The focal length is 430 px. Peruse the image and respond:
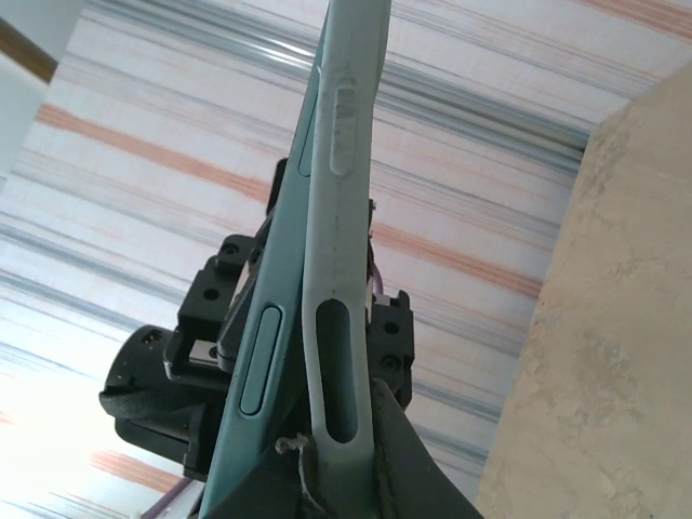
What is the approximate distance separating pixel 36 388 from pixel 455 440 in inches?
28.53

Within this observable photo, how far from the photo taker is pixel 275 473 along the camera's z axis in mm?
64

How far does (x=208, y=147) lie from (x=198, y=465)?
25.13 inches

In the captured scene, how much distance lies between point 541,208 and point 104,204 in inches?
30.48

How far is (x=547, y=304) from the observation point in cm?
63.1

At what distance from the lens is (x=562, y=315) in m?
0.579

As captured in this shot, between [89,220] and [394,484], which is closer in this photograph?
[394,484]

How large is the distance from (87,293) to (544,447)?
2.460 ft

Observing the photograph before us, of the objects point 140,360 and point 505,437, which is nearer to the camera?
point 140,360

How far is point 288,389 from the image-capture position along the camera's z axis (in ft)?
0.280

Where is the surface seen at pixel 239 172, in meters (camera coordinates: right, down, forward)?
(-0.185, -0.151, 0.759)

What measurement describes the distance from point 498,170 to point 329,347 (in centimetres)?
75.1

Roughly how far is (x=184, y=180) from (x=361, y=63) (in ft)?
2.442

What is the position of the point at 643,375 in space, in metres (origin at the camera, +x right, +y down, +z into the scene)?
(0.280, 0.111, 0.394)

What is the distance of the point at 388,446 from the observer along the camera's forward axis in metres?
0.067

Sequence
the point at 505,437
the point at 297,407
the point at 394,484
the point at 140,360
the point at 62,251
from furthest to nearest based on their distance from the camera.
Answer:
the point at 62,251
the point at 505,437
the point at 140,360
the point at 297,407
the point at 394,484

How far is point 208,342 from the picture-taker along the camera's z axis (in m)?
0.176

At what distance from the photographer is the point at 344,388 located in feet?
0.231

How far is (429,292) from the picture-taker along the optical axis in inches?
28.97

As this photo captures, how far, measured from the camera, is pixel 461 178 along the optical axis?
29.52 inches

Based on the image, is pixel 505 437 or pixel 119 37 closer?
pixel 505 437

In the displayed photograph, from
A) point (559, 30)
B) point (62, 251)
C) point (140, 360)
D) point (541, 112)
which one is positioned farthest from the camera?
point (62, 251)

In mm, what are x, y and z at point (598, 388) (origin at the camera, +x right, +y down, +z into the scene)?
(272, 140, 450)
